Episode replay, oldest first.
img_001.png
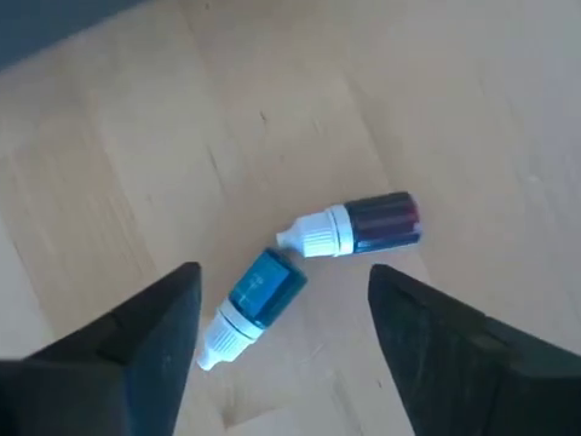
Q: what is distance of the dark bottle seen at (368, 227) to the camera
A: 13.1 centimeters
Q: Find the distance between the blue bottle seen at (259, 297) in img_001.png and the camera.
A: 12.3 centimeters
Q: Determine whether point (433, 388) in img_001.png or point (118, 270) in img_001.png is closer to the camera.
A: point (433, 388) in img_001.png
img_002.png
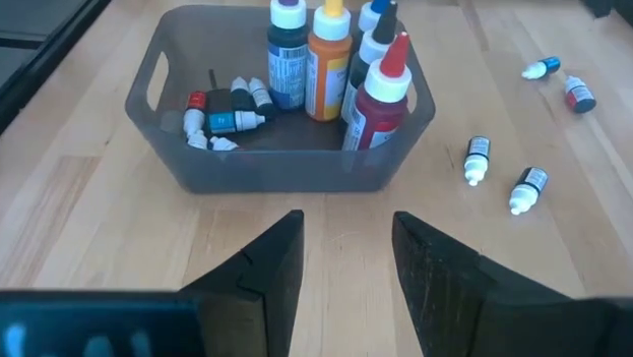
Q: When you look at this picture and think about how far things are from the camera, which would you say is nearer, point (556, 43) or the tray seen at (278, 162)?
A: the tray seen at (278, 162)
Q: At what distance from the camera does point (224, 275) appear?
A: 6.5 centimeters
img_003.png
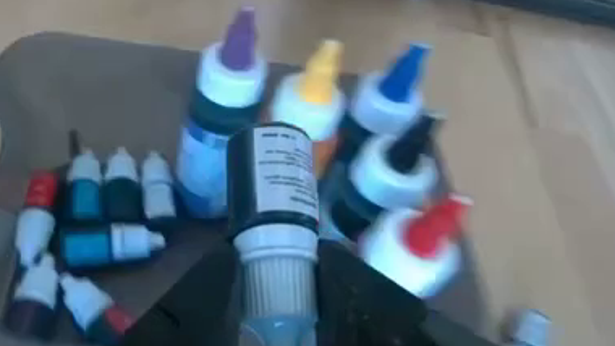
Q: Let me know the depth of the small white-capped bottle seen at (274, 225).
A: 10.1 centimeters
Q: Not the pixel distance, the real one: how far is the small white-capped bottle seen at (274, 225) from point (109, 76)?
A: 17.2 centimeters
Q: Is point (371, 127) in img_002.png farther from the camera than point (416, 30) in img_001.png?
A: yep
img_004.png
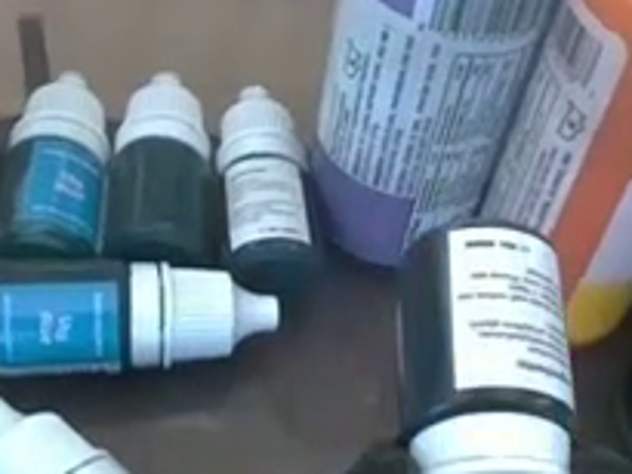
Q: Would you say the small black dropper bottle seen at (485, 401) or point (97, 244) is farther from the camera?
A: point (97, 244)
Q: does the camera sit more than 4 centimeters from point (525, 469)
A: yep
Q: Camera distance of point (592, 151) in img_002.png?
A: 30.8 centimeters
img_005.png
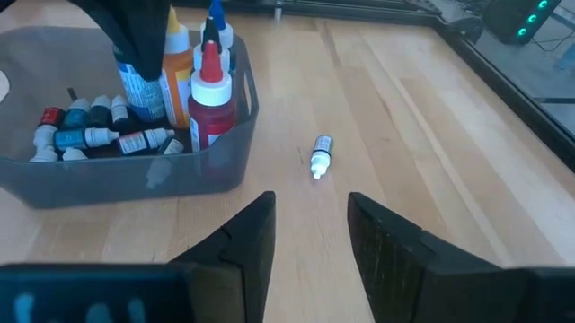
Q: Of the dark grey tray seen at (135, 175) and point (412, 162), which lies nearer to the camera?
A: the dark grey tray seen at (135, 175)
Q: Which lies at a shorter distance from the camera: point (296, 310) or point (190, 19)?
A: point (296, 310)
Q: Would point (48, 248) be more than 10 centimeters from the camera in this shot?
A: yep
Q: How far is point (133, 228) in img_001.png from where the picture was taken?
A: 13.9 centimeters
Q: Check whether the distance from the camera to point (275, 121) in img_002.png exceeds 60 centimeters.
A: nope
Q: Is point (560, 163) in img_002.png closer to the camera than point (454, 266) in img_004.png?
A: nope
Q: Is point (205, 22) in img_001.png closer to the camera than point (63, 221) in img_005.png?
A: yep
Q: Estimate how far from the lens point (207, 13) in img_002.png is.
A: 26.1 centimeters
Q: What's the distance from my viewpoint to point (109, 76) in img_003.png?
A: 23.7 centimeters
